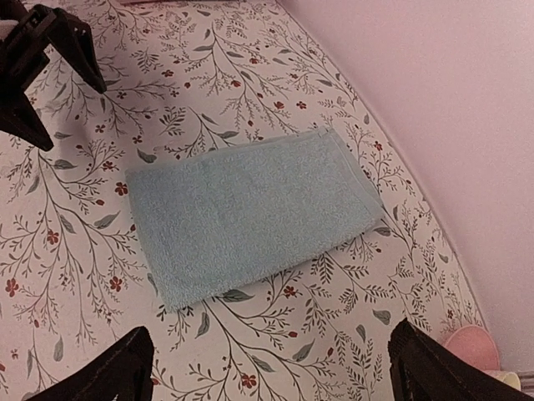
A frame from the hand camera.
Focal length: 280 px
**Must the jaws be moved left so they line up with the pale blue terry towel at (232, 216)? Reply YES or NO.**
YES

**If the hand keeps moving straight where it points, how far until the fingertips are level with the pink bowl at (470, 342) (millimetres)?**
136 mm

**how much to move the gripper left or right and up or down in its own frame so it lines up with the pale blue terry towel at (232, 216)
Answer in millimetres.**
Left by 40 mm and down by 65 mm

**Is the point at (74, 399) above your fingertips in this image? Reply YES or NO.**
NO

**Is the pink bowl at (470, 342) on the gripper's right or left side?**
Right

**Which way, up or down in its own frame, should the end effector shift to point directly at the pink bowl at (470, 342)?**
Down

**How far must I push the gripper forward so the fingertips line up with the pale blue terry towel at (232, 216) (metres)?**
0.214 m

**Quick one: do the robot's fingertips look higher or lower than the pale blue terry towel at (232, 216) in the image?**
Lower

